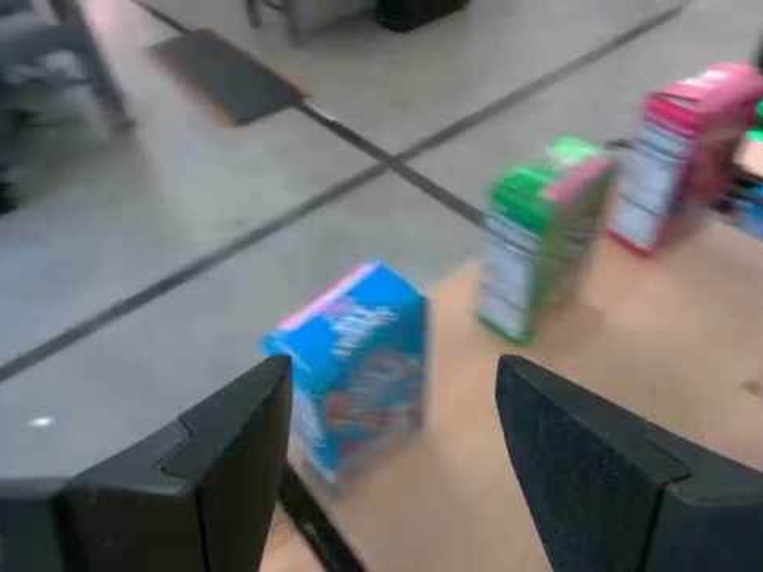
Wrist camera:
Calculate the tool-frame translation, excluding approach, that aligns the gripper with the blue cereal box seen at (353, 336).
Left: 0.011 m and down: 0.040 m
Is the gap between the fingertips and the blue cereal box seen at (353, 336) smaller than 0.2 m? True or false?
True
